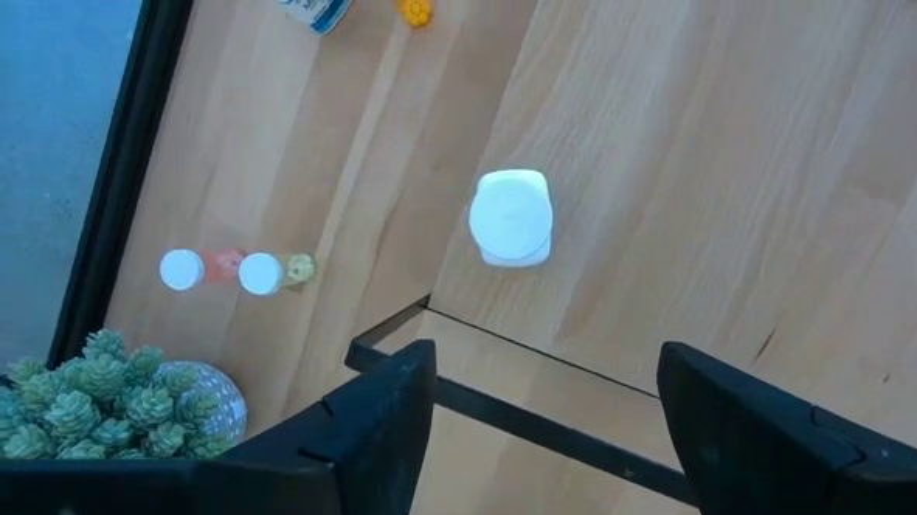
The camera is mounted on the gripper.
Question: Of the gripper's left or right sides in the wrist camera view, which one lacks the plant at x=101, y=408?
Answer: right

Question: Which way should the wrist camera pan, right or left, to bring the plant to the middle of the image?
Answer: left

